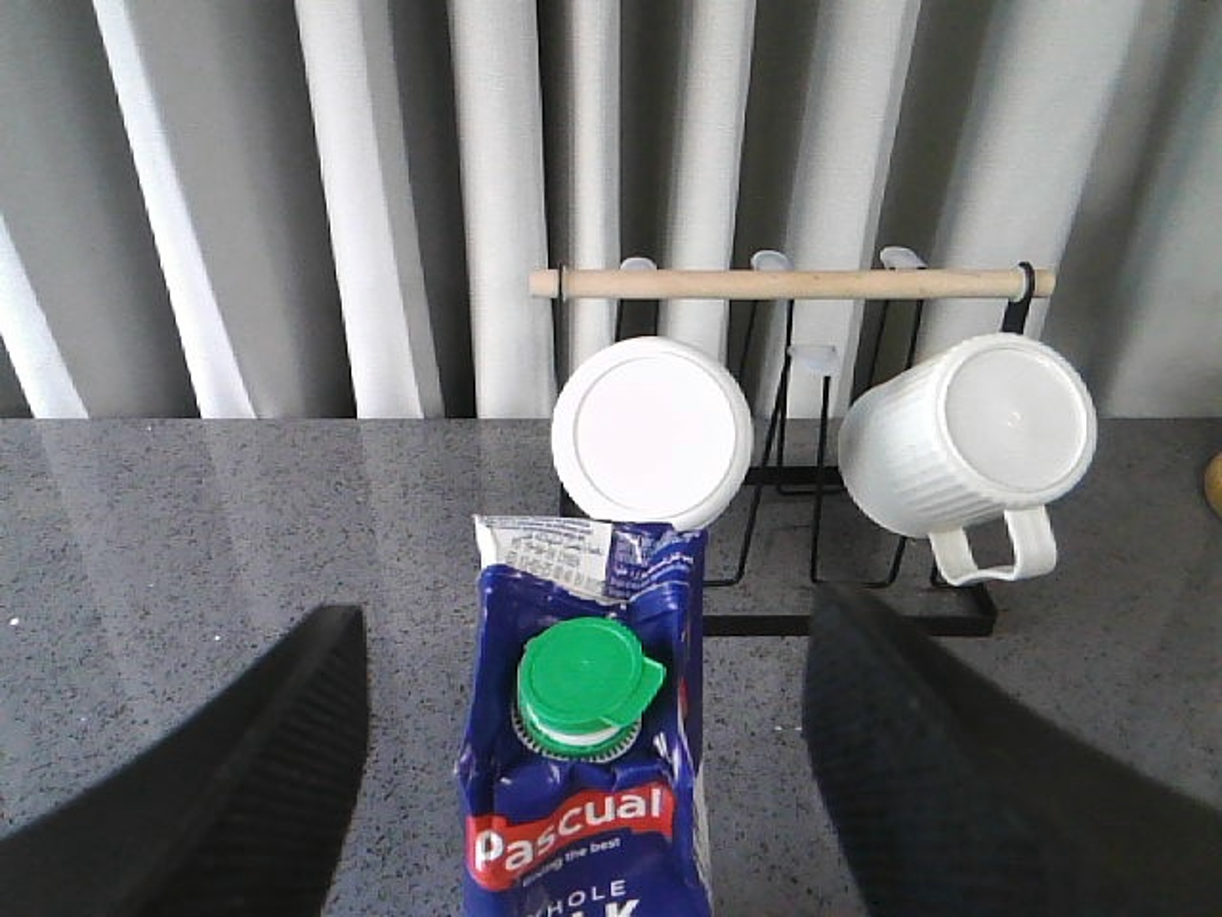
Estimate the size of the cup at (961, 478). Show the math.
Actual span: about 10.9 cm
Edge pixels: (878, 522), (1093, 411)
Apparent span = sqrt((1093 - 878)^2 + (522 - 411)^2) = 242 px
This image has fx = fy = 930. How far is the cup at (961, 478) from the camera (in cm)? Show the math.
Distance = focal length * actual span / apparent span = 930 * 10.9 / 242 = 41.9 cm
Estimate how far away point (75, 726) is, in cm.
43.8
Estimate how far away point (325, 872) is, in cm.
9.5
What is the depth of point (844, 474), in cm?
47.0
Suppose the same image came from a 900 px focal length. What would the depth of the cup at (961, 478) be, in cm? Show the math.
Distance = focal length * actual span / apparent span = 900 * 10.9 / 242 = 40.5 cm
